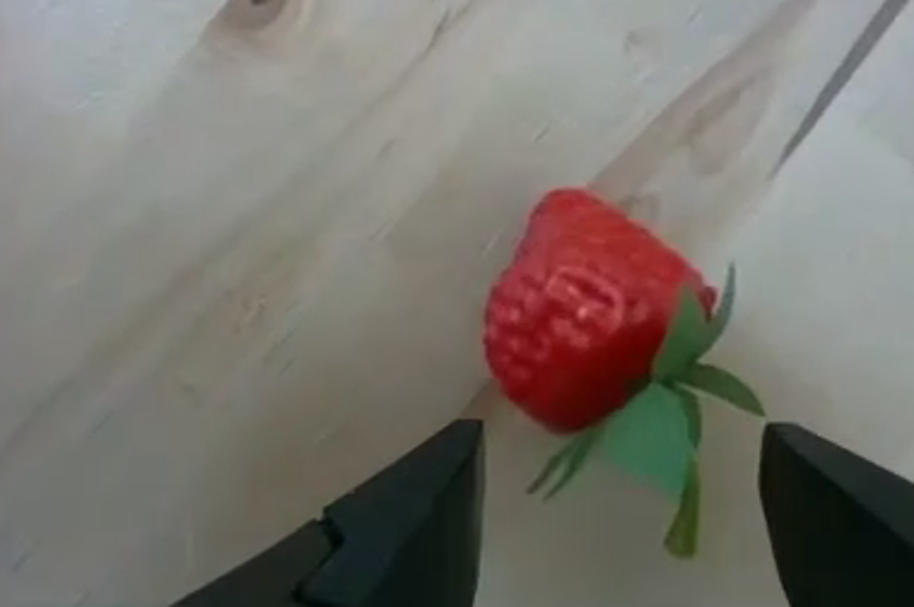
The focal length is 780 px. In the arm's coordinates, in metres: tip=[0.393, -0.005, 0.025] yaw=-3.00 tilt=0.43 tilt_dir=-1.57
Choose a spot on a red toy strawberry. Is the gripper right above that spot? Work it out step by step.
Red toy strawberry: at (592, 336)
Spot straight below the gripper: (610, 445)
Error right in the image ≈ -0.006 m
Error up in the image ≈ 0.016 m
Image right, in the arm's axes = (cos(yaw), sin(yaw)) = (cos(-3.00), sin(-3.00)) = (-0.990, -0.141)
Image up, in the arm's axes = (-sin(yaw), cos(yaw)) = (0.141, -0.990)
Move = error right × image right + error up × image up = -0.006 × (-0.990, -0.141) + 0.016 × (0.141, -0.990) = (0.008, -0.015) m
Goal = tip + move = (0.393, -0.005) + (0.008, -0.015) = (0.401, -0.020) m
Length of the move = √(0.008² + (-0.015)²) = 0.017 m
Lined up (within 0.02 m)? 0.017 < 0.02, so yes
